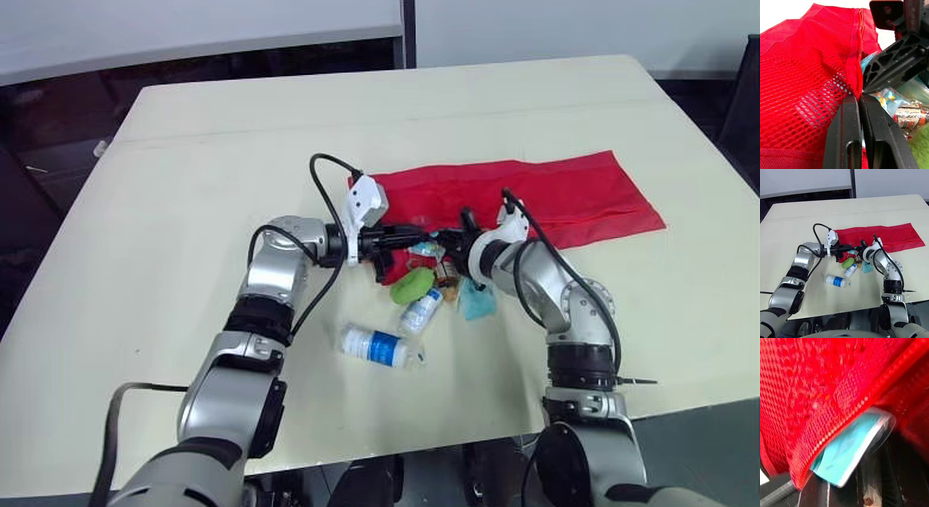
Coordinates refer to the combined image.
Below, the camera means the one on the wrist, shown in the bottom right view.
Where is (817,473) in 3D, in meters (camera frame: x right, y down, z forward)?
(-0.007, 0.013, 0.067)

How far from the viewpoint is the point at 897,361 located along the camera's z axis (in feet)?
0.192

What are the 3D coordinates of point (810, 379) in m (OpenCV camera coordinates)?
(-0.010, -0.013, 0.079)

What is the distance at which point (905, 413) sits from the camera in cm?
6.7

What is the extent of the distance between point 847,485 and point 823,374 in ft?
0.103

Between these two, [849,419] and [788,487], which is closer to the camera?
[849,419]

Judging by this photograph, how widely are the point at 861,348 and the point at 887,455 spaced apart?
0.028 meters

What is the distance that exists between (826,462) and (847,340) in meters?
0.031

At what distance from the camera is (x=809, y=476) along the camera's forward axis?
7.0cm

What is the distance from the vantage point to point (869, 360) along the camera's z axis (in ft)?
0.205

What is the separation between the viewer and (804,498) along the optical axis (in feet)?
0.206

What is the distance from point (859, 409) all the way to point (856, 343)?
0.017 meters

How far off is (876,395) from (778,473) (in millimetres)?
80

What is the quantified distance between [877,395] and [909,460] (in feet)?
0.063

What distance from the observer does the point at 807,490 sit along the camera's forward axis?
6.4 centimetres

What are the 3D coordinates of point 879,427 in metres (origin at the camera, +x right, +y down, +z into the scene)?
(0.008, 0.001, 0.064)

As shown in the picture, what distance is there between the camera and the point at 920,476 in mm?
65

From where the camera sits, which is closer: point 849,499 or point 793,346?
point 849,499

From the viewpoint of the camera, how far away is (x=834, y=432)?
0.212ft

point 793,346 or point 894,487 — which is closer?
point 894,487

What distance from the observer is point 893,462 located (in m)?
0.066
